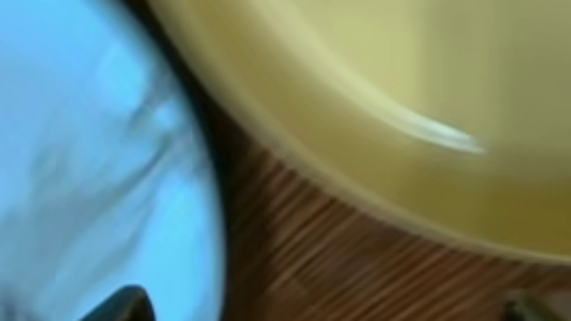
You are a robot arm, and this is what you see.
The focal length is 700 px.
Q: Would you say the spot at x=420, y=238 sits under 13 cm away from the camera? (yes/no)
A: No
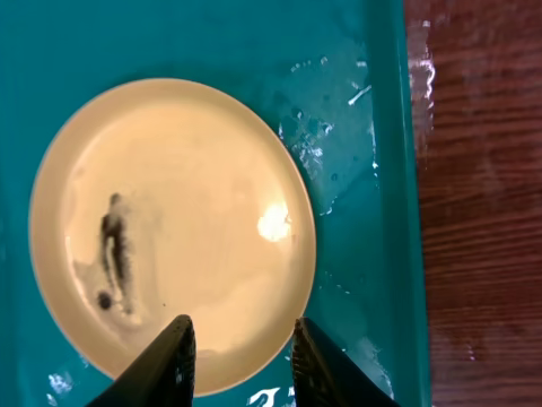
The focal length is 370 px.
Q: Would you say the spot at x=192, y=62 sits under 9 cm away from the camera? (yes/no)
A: No
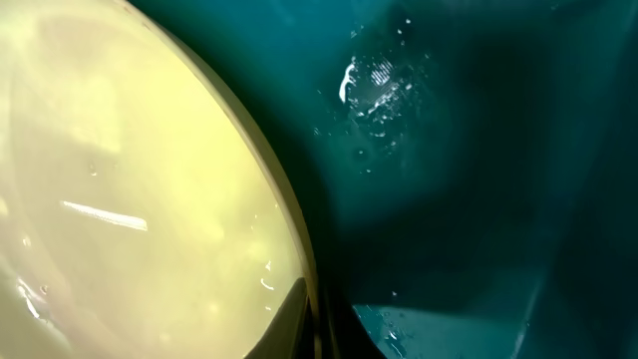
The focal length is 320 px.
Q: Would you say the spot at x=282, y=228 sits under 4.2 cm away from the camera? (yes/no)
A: No
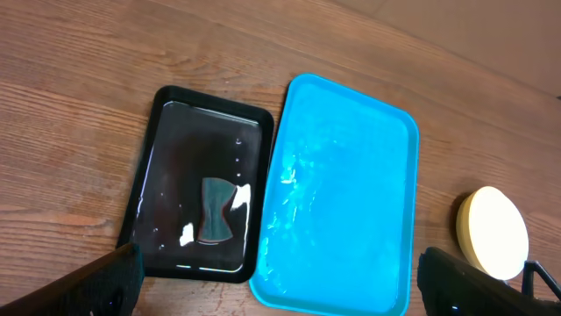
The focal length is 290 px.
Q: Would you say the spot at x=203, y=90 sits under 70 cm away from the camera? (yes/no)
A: Yes
